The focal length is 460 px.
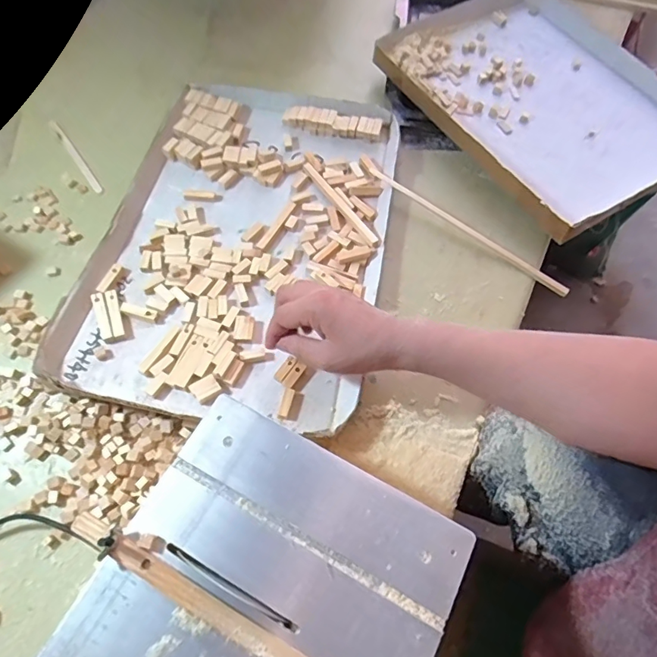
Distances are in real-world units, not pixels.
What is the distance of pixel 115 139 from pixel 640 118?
732 millimetres

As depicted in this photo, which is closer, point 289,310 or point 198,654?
point 198,654

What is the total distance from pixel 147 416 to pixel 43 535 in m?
0.133

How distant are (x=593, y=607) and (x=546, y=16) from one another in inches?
32.01

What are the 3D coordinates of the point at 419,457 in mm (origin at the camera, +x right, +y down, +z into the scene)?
(90, 127, 453)

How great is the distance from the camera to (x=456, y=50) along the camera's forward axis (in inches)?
27.43

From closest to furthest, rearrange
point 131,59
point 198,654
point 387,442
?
point 198,654 → point 387,442 → point 131,59

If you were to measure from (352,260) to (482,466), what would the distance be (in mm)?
263

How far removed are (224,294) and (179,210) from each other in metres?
0.137

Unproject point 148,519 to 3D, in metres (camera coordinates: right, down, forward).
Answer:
(-0.133, 0.141, 0.341)

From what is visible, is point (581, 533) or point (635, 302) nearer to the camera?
point (581, 533)

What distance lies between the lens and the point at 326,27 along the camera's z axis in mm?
748

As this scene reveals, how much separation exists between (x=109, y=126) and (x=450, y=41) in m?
0.521

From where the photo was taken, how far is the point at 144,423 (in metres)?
0.457

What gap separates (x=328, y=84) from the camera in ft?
2.257

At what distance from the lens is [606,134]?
63.1 centimetres

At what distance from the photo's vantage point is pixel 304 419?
461mm

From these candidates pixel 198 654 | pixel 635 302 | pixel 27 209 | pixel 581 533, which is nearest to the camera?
pixel 198 654

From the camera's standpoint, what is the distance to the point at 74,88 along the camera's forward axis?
67.2cm

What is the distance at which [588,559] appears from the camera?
0.368m

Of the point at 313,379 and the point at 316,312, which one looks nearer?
the point at 316,312

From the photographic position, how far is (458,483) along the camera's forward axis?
0.440 meters

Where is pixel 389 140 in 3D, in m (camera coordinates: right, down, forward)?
(0.084, -0.259, 0.633)
